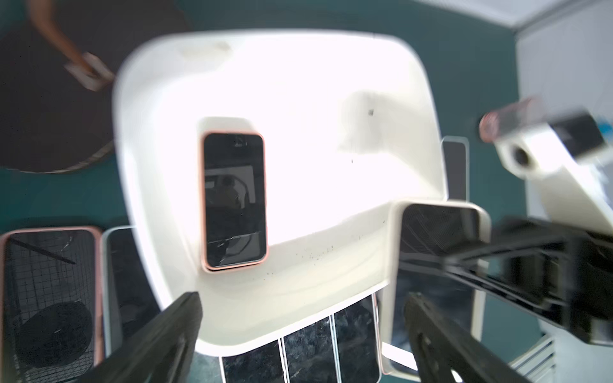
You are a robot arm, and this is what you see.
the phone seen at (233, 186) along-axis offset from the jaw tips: 0.159 m.
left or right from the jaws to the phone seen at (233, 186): Left.
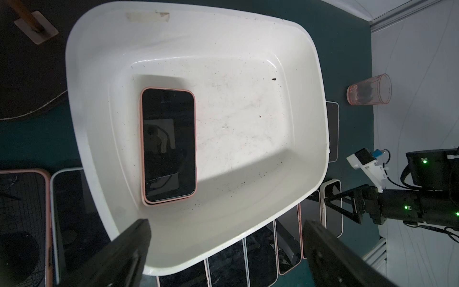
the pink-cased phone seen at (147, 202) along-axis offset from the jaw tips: 0.102 m.
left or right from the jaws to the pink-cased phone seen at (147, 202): Left.
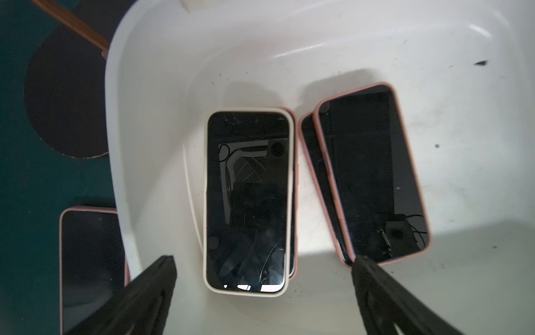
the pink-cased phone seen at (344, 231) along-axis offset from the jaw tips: 0.061 m.
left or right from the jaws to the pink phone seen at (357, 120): Right.
